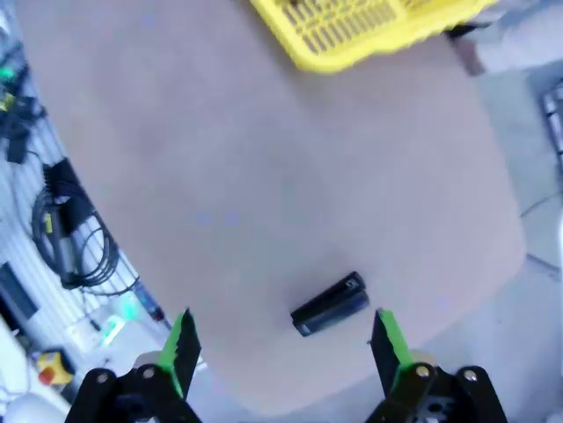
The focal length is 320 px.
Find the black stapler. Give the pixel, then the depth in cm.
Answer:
[330,304], 42.9 cm

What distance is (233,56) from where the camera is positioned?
0.391m

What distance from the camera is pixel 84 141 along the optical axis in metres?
0.405

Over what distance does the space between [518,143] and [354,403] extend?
172.7cm

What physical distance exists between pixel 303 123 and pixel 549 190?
1848 mm

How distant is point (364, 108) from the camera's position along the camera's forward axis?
0.412m

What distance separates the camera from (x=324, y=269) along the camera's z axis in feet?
1.505

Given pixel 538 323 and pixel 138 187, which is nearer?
pixel 138 187

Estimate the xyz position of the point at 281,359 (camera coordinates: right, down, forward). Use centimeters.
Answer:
(-0.1, 23.1, 49.0)

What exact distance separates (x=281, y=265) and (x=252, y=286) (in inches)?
2.12

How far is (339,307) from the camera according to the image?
417mm

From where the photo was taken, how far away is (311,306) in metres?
0.454

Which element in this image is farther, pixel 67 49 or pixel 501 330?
pixel 501 330

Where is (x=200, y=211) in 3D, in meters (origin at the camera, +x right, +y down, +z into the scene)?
(-0.113, -0.011, 0.434)

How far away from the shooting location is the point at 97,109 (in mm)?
396

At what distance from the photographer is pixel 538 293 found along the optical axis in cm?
156.2

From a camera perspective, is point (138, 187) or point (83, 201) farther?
point (83, 201)

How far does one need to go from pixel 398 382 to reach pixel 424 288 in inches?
17.35
